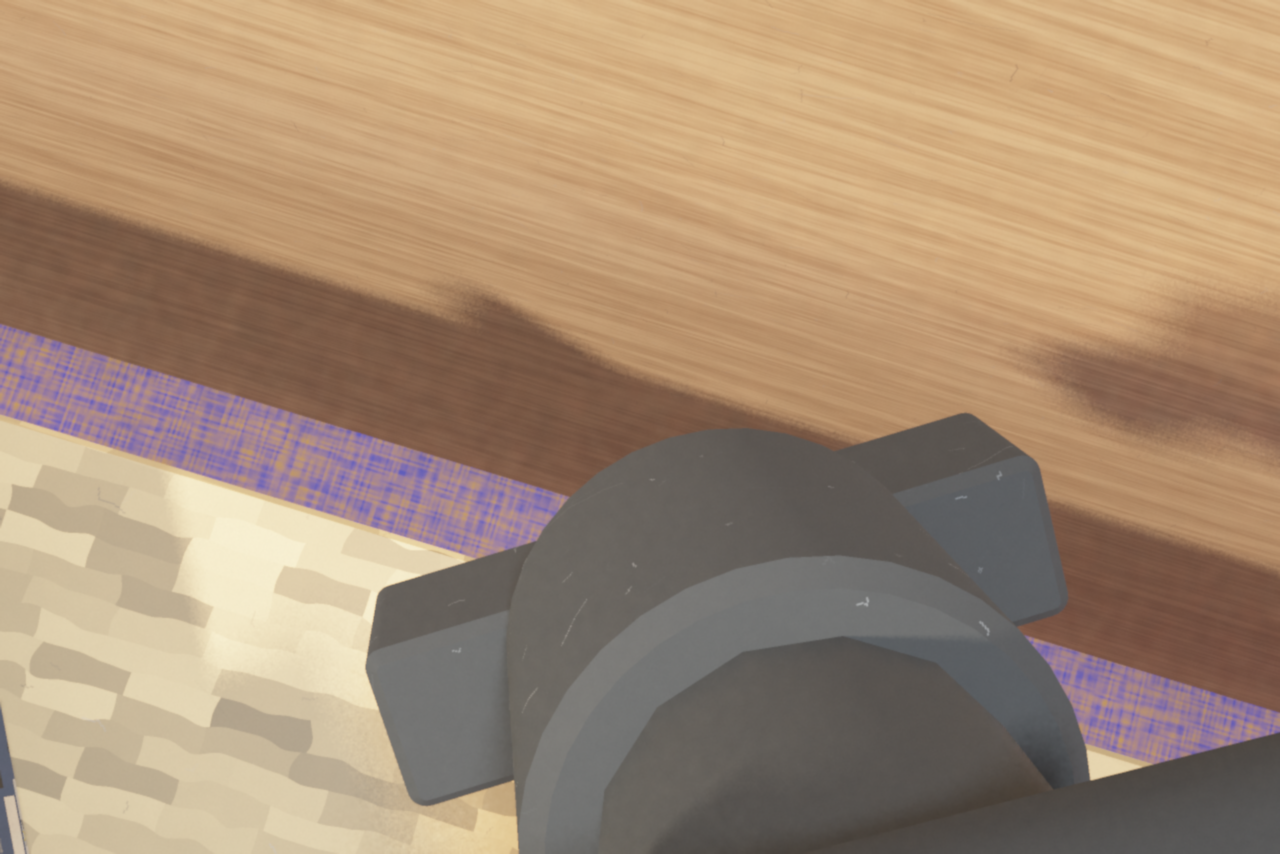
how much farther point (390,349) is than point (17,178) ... 13.9 centimetres.
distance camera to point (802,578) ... 18.8 centimetres.
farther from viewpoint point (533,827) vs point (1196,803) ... Point (533,827).
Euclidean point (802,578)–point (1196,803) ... 6.9 centimetres.
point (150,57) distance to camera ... 52.5 centimetres.
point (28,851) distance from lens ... 49.5 centimetres.
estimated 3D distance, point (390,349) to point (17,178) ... 21.8 centimetres.
